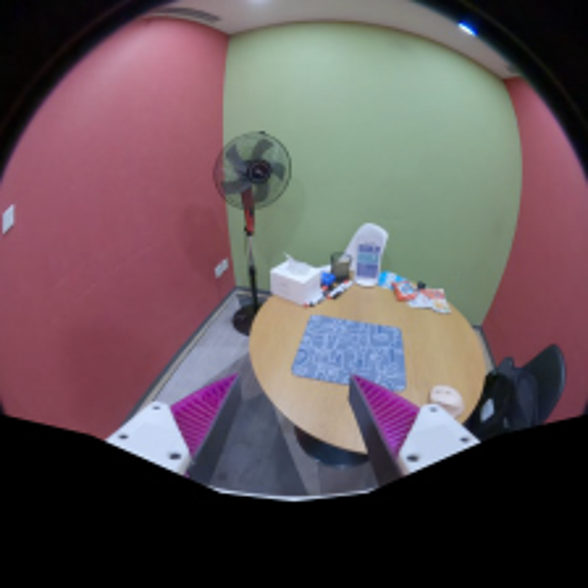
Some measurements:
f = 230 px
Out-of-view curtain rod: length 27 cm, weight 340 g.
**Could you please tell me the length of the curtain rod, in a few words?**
27 cm

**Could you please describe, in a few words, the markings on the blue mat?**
White line-drawn designs

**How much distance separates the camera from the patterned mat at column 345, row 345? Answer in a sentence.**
In this image, the depth of the patterned mat at column 345, row 345 is roughly 633 millimeters.

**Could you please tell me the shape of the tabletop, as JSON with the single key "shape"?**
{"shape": "round"}

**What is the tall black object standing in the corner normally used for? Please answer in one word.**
Cooling

